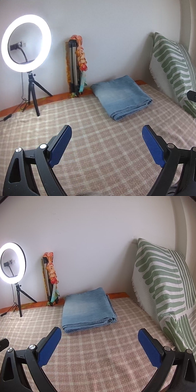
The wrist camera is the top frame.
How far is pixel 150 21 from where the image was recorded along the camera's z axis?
1.438ft

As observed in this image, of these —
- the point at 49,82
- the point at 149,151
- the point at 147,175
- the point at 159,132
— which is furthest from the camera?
the point at 49,82

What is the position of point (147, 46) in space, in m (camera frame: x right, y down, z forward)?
(0.341, -0.363, 0.552)

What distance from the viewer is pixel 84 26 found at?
1.239ft

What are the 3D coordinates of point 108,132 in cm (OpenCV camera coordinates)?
(3.3, 11.7, 31.8)

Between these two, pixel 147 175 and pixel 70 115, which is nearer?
pixel 147 175

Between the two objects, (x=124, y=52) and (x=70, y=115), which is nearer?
(x=70, y=115)

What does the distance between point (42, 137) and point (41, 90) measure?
280 mm

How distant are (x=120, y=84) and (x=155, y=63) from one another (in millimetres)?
302

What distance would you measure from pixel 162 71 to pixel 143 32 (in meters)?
0.29

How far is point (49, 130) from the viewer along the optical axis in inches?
12.97

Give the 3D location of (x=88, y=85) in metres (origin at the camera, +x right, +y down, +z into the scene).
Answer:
(-0.060, -0.073, 0.574)

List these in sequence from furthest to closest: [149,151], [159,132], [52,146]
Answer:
[159,132] > [149,151] > [52,146]

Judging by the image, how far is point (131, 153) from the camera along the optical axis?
241 mm

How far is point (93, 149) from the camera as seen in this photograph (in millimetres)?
263

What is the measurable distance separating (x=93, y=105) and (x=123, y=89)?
17.4cm

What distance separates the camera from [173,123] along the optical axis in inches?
12.77

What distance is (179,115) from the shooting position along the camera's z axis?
14.11 inches

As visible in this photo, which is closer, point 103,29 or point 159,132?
point 159,132

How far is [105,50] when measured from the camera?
488 millimetres

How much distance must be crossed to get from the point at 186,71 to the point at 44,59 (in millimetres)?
912

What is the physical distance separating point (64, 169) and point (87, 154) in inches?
3.34

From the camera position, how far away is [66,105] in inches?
17.48
